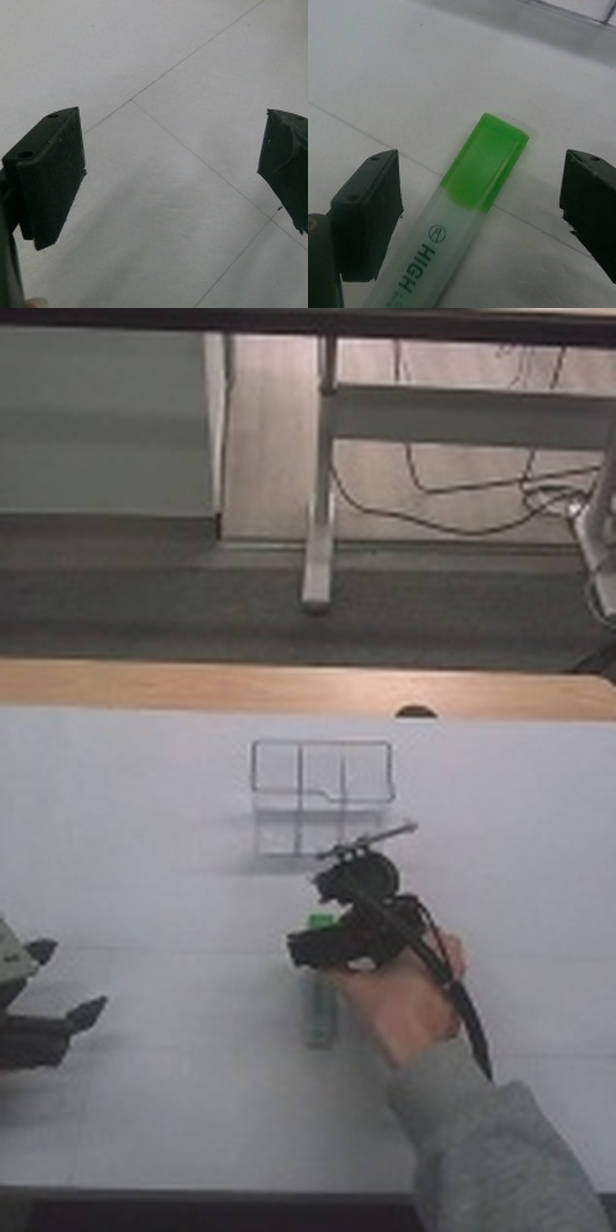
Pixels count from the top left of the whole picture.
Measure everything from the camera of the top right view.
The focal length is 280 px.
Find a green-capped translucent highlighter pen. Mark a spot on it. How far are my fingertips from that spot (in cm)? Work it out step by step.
Where the fingertips would meet: pixel (478, 170), depth ≈ 11.2 cm
Green-capped translucent highlighter pen: pixel (467, 198), depth ≈ 11.4 cm
Forward = object depth - fingertip depth = 11.4 - 11.2 = 0.2 cm
Right of the fingertips ≈ -0.4 cm
Down from the fingertips ≈ 1.2 cm
Distance = √(forward² + right² + down²) = √(0.2² + (-0.4)² + 1.2²) = 1.3 cm
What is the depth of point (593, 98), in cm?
13.4
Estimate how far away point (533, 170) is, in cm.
12.8
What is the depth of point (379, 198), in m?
0.076
